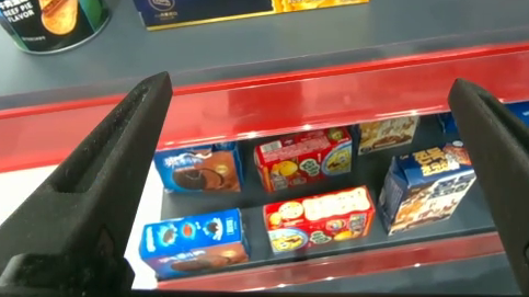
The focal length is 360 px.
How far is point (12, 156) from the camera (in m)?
0.197
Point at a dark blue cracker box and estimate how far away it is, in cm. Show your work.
Location: (195, 244)
Opposite edges: (140, 253), (244, 237)
Apparent span = sqrt((244 - 140)^2 + (253 - 237)^2) = 105 px
True span ≈ 11.9 cm
Depth = focal length * true span / apparent span = 360 * 11.9 / 105 = 40.8 cm
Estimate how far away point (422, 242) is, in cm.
46.7
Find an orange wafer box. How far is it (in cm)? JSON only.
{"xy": [311, 220], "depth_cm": 41.8}
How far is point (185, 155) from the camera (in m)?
0.474
